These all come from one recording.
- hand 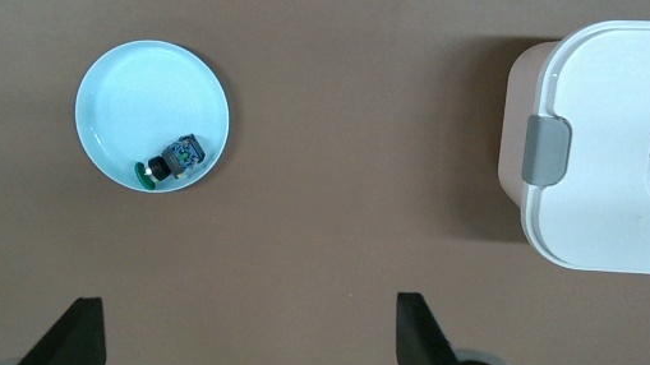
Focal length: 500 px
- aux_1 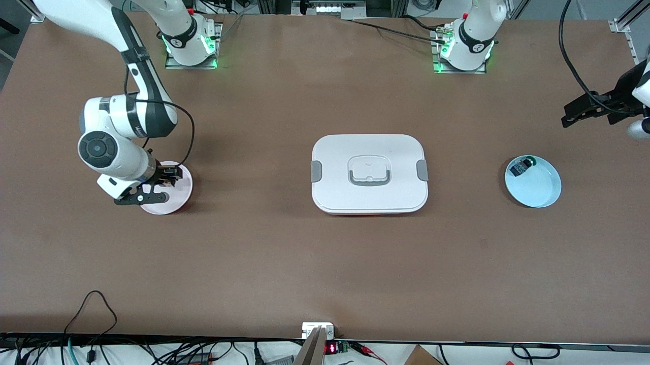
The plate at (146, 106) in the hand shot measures 7.3 inches across.
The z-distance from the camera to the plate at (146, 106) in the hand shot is 23.7 inches.
